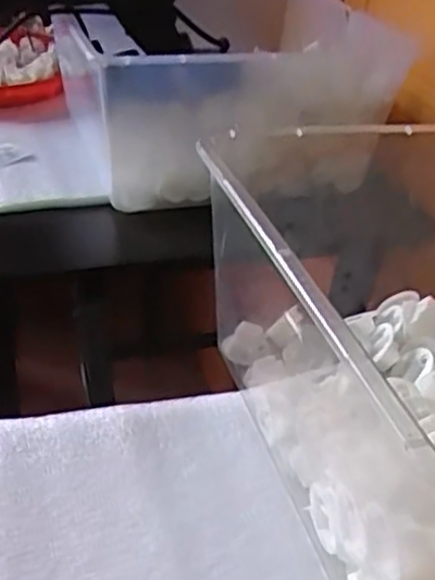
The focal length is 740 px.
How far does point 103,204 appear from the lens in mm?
690

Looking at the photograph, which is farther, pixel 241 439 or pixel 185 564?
pixel 241 439

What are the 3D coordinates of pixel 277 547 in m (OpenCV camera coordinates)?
(0.031, 0.132, 0.372)

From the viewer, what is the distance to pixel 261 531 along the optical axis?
1.243 feet

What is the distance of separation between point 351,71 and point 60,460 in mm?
453

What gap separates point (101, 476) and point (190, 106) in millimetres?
376

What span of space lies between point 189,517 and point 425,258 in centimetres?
38.1

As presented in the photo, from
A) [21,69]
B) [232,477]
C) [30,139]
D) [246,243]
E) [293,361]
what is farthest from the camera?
[21,69]

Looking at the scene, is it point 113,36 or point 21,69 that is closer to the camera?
point 113,36

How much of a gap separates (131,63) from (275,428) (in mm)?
316

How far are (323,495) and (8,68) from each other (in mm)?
739

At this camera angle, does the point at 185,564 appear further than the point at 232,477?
No

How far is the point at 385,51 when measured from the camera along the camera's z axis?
66.6cm

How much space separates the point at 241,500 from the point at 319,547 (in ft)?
0.158

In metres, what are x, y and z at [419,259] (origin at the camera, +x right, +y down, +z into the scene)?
(0.185, -0.028, 0.674)

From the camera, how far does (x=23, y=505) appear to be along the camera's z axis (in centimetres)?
37.7

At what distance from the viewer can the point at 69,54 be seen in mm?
940

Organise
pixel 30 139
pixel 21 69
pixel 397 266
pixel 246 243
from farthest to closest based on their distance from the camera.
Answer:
pixel 21 69, pixel 30 139, pixel 397 266, pixel 246 243

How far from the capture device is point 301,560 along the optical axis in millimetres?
367

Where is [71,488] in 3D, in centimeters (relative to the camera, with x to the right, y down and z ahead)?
(-7.8, 10.6, 39.1)

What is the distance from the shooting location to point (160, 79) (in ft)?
2.016

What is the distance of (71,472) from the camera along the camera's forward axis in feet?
1.314

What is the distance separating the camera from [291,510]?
393 millimetres
